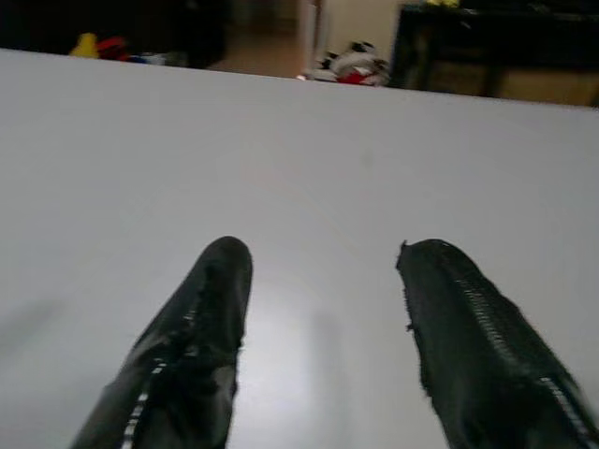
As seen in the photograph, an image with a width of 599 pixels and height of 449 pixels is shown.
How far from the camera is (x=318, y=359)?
17.1cm

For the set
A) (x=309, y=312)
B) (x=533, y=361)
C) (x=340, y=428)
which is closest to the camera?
(x=533, y=361)

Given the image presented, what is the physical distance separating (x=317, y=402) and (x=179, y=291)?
0.349 feet

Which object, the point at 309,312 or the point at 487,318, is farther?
the point at 309,312

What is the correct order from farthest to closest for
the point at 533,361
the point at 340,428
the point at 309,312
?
the point at 309,312 > the point at 340,428 > the point at 533,361

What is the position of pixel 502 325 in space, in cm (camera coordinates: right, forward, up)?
(3.4, 6.3, -1.7)

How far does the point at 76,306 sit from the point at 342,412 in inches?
5.61

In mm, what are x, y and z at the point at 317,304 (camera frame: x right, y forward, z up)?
(9, 196, -43)

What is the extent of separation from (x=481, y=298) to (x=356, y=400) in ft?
0.34

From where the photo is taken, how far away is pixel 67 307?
0.19 m

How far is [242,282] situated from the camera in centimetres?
8.8

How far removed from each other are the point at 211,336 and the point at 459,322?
44mm

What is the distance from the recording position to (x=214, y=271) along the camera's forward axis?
0.257 ft

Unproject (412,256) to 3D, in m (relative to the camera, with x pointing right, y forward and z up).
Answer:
(0.027, 0.093, -0.009)

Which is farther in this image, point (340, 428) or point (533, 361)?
point (340, 428)

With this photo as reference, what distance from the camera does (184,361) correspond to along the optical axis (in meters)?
0.06

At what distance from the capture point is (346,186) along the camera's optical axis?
0.30m

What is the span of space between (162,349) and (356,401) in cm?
11.7

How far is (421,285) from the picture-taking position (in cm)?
8.5

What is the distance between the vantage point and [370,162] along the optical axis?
1.097ft

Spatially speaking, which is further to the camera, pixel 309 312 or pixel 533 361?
pixel 309 312

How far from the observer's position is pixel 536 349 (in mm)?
61
